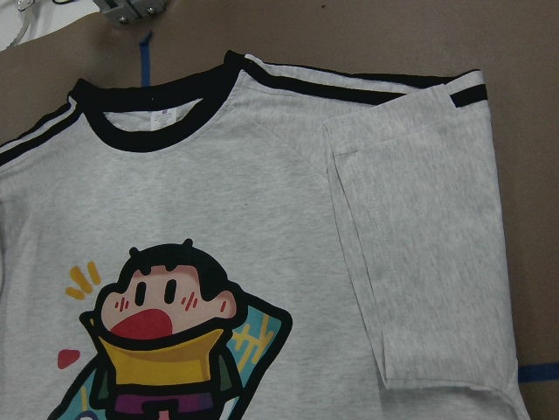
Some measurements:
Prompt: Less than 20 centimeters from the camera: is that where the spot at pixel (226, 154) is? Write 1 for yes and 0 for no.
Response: 0

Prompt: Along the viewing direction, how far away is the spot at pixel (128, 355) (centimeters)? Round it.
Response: The camera is 33 centimeters from the spot at pixel (128, 355).

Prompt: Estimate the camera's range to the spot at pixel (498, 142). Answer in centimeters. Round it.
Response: 30 centimeters or so.

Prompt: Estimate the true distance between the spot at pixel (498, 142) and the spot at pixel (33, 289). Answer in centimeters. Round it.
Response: My estimate is 42 centimeters.

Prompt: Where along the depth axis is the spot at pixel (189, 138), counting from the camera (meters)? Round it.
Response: Approximately 0.37 meters.

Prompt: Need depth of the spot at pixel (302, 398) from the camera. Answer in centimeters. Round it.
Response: About 28 centimeters.

